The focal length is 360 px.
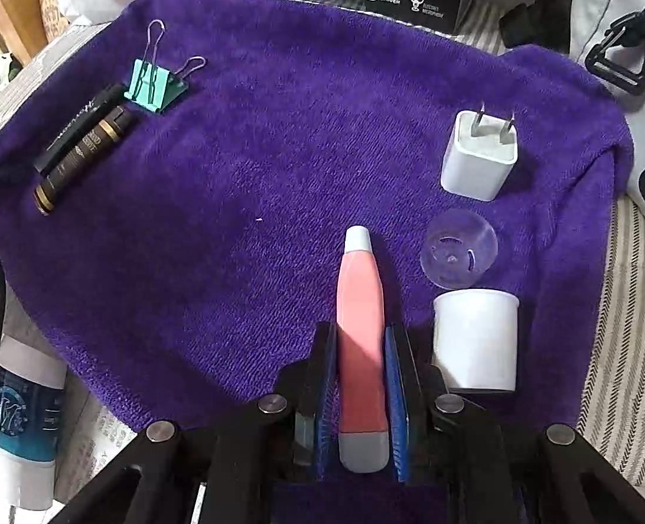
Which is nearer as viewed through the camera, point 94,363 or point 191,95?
point 94,363

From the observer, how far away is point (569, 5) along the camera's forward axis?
17.1 cm

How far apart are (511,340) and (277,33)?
0.672 feet

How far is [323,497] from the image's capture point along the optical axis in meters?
0.102

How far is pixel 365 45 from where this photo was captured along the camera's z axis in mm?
170

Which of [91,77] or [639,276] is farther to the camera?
[91,77]

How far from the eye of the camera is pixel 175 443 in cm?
6.7

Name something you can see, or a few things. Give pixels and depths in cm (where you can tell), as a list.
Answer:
- white-and-blue tube [26,422]
- pink tube [361,312]: 12.3 cm
- white cup [476,339]: 10.0 cm
- white charger plug [481,156]: 12.6 cm
- clear cap [458,247]

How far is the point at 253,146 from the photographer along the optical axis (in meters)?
0.170

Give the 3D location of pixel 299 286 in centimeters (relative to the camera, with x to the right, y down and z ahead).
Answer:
(-0.9, 0.9, 14.0)

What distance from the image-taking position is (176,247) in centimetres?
15.1

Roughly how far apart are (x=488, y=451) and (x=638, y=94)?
0.157 m

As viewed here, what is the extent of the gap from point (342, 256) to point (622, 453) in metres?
0.152

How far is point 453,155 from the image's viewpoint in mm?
134

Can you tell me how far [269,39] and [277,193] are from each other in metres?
0.113

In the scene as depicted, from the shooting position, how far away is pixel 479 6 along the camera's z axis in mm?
231

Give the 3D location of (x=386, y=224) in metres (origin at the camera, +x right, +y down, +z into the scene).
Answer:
(0.026, -0.015, 0.148)
